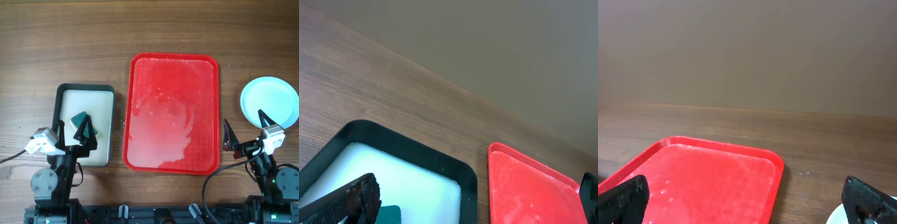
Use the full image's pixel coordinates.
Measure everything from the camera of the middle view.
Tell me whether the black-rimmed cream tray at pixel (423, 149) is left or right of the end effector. left
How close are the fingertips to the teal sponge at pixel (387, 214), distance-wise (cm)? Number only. 15.8
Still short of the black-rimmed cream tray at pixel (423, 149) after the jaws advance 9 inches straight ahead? No
